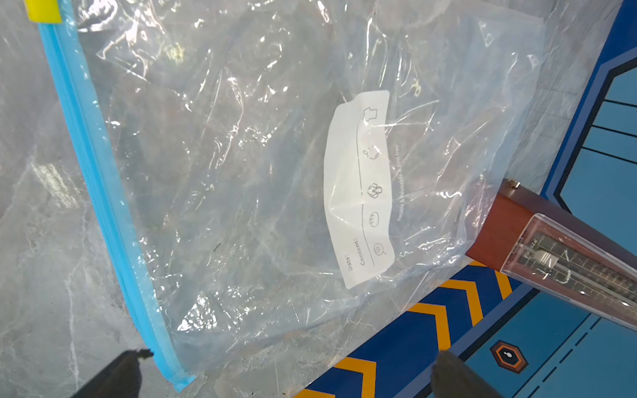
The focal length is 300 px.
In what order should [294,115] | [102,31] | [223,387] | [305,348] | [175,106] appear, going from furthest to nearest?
[305,348] → [223,387] → [294,115] → [175,106] → [102,31]

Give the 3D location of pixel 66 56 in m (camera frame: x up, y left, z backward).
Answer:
(0.050, 0.096, -0.102)

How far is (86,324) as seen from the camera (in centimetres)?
17.2

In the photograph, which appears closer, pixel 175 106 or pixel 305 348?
pixel 175 106

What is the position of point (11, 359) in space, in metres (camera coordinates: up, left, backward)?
(-0.088, 0.180, -0.154)

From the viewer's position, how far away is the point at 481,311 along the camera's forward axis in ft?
1.831

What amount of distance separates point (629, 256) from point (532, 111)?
0.574 feet

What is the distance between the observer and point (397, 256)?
0.265 metres

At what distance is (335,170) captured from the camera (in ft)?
0.735

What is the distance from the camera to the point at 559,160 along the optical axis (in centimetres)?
55.7

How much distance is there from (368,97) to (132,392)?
20.4cm

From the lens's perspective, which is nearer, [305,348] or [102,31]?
[102,31]

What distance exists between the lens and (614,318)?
1.091 feet

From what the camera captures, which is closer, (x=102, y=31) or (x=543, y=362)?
(x=102, y=31)

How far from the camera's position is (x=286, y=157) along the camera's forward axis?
8.09 inches

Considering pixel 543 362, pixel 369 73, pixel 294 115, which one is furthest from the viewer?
pixel 543 362

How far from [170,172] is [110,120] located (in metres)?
0.039

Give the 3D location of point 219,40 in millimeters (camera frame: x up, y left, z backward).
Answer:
(76, 52, -147)

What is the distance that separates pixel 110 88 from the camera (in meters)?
0.126

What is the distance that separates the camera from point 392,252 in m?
0.259

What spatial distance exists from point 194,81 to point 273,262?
0.471 feet

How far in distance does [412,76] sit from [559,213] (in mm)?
279

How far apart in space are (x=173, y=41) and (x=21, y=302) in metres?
0.155
